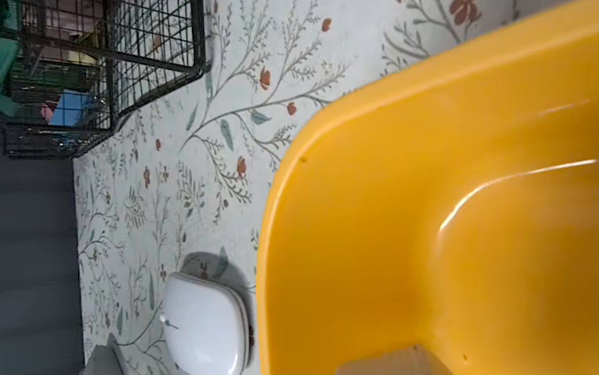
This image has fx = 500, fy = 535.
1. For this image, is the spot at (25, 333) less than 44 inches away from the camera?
yes
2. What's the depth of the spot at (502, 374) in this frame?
5.8 inches
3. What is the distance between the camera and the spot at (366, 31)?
8.2 inches
